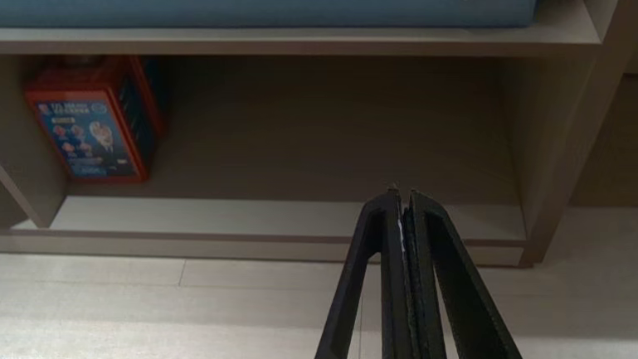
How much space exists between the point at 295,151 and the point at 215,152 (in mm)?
146

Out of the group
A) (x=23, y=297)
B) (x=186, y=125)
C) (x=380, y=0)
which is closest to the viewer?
(x=380, y=0)

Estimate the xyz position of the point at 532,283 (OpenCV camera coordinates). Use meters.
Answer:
(0.351, 0.169, 0.852)

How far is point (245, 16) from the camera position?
0.624 metres

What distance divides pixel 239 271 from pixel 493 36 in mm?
549

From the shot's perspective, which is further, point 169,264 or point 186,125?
point 186,125

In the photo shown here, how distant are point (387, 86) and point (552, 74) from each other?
1.295ft

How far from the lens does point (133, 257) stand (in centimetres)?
94.6

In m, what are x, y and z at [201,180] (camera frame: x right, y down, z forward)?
(-0.201, 0.003, 0.958)

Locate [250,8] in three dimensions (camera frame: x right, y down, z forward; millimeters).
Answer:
(-72, -185, 616)

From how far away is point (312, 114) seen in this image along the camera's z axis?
1.049 m

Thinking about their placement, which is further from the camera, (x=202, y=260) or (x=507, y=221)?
(x=202, y=260)

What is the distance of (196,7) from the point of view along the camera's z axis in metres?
0.622

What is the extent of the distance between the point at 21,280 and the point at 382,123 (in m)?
0.686

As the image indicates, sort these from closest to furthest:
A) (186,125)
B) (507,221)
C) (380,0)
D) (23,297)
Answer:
(380,0) < (507,221) < (23,297) < (186,125)

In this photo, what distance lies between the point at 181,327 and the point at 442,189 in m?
0.478

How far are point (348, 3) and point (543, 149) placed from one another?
1.170 ft

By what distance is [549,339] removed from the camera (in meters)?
0.783

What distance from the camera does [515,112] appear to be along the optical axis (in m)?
0.921

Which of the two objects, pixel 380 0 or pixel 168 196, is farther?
pixel 168 196

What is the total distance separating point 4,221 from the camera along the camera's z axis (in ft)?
3.066

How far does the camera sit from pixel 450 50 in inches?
23.77

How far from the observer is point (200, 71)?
1.155m
